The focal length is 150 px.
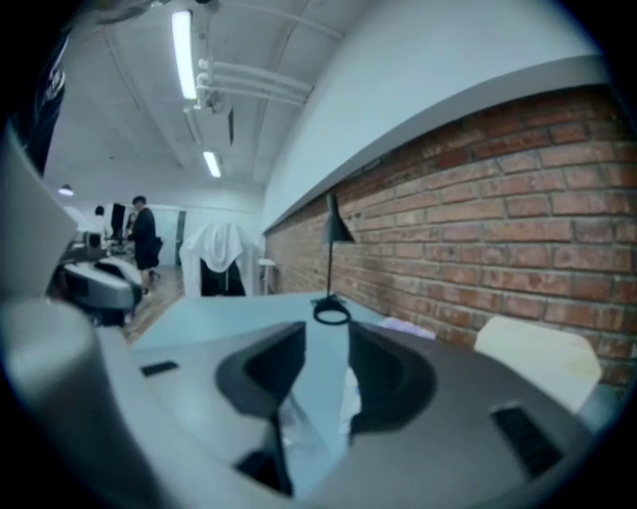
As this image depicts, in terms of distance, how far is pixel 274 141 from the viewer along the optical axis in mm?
2446

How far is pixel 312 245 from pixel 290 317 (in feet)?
2.519

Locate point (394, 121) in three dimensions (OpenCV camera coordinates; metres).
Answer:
(0.225, -0.406, 0.366)

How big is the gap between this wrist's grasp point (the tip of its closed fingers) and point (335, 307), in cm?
51.4

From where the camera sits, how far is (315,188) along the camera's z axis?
0.940 meters

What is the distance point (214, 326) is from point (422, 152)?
0.886 m

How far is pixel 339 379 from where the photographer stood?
0.764 feet

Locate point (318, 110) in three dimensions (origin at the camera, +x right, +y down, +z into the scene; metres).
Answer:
(-0.041, -1.093, 0.937)

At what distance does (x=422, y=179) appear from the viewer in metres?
0.425

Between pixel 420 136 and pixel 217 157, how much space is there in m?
3.825

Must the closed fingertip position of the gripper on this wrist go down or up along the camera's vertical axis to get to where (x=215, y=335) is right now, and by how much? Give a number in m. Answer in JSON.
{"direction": "down", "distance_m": 0.184}

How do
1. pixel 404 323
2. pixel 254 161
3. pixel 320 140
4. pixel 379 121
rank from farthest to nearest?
1. pixel 254 161
2. pixel 320 140
3. pixel 379 121
4. pixel 404 323

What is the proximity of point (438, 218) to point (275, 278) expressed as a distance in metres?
2.603

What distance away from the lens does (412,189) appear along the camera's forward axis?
46.1 cm

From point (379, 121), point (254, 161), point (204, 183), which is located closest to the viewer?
point (379, 121)

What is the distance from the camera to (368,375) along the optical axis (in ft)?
0.278

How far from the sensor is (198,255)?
0.765 metres

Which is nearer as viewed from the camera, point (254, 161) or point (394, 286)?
point (394, 286)

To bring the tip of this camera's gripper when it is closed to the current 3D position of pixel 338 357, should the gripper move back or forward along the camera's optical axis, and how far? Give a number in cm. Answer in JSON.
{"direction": "forward", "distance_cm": 19.5}

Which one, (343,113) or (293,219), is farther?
(293,219)

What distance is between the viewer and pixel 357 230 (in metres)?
0.724

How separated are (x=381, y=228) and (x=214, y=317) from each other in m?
0.708

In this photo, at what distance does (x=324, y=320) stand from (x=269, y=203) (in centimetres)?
302.0

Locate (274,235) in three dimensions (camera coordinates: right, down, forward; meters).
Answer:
(-1.031, -0.278, 2.991)

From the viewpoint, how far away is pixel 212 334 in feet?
1.051

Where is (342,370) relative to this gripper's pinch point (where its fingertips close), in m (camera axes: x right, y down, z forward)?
(0.046, 0.200, 0.151)

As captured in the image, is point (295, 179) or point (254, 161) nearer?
point (295, 179)
